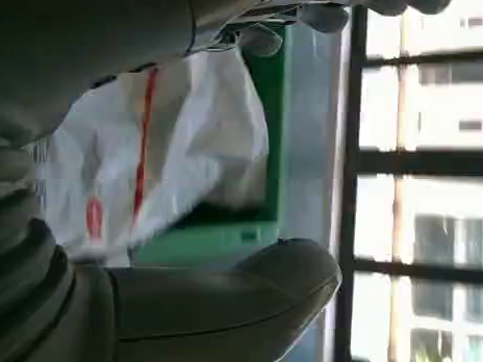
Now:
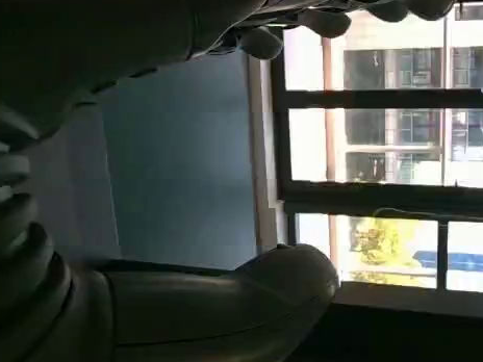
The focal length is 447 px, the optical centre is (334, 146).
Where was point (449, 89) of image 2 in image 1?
out of view
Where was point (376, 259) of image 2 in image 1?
out of view
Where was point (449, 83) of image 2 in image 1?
out of view
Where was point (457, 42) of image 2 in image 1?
out of view
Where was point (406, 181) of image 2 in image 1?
out of view
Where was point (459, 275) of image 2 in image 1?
out of view
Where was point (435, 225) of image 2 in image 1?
out of view
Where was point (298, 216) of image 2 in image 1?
out of view
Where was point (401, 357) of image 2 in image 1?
out of view
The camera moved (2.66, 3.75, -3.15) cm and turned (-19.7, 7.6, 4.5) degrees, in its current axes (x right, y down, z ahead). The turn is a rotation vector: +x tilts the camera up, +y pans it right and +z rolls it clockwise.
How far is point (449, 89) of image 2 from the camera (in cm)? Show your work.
Same point in image 1: out of view, so can't triangulate
Depth ≈ 194.6 cm
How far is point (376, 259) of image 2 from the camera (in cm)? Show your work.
Same point in image 1: out of view, so can't triangulate
Depth ≈ 221.8 cm
